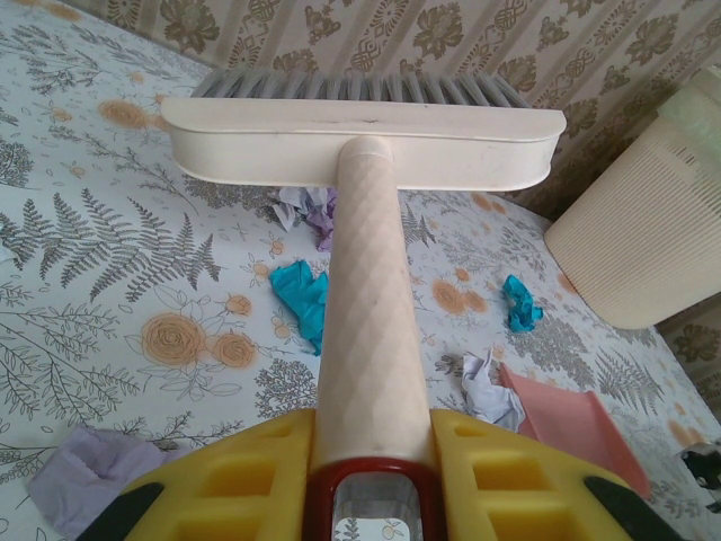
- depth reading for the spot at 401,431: 3.0 inches
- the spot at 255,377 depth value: 11.9 inches
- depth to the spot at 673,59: 25.2 inches
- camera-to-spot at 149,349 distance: 10.9 inches
